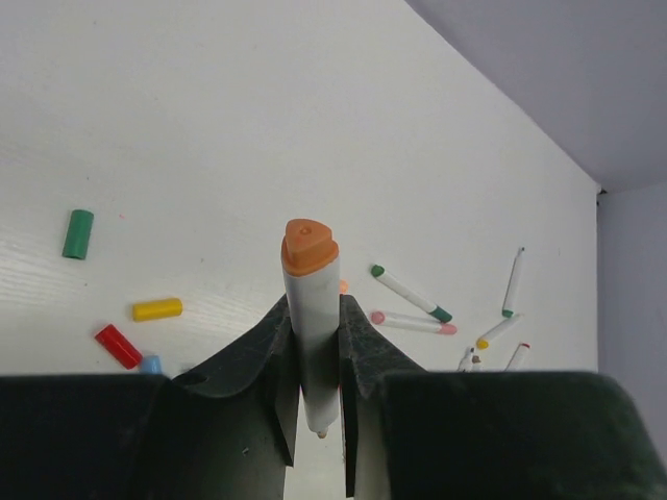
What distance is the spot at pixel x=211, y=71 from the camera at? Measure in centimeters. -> About 32.6 centimeters.
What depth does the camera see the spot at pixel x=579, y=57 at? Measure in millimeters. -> About 521 millimeters.
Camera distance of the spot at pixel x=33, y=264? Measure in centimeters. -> About 24.3 centimeters.
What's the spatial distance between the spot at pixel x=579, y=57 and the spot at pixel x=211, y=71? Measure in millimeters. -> About 471 millimeters.
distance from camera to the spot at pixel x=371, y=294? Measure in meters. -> About 0.403 meters.
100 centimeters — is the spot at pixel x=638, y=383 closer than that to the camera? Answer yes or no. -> Yes.
